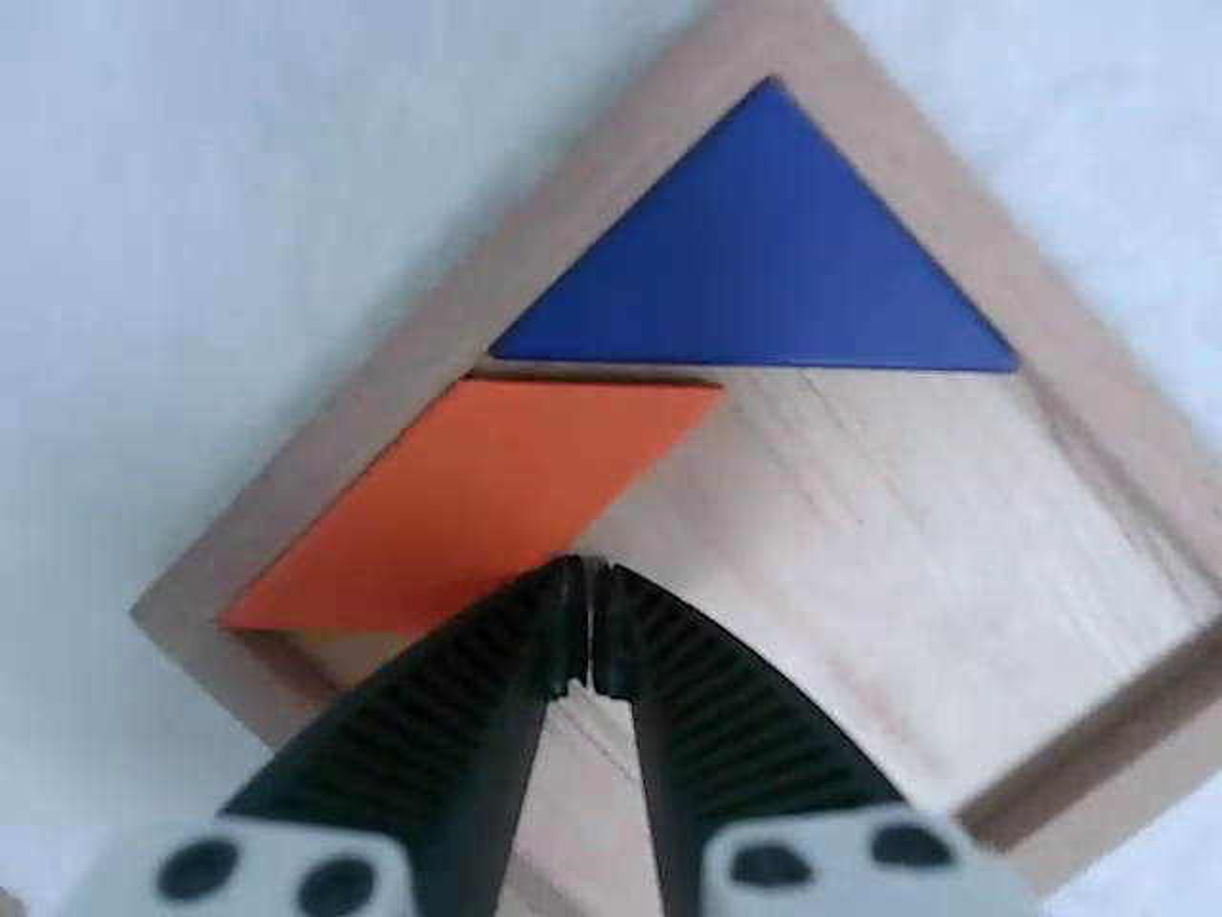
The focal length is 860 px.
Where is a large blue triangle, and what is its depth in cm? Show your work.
Pixel: (762, 251)
Edges: (754, 363), (760, 84)
Size in the image = sqrt((760 - 754)**2 + (363 - 84)**2) = 279 px
Real size ~ 3.7 cm
Depth = focal length * real size / size in the image = 860 * 3.7 / 279 = 11.4 cm
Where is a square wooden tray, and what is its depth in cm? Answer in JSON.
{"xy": [1072, 409], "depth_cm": 12.5}
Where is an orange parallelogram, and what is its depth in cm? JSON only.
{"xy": [478, 497], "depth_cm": 12.9}
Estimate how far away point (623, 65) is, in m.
0.116
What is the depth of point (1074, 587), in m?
0.133
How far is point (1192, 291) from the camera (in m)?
0.120
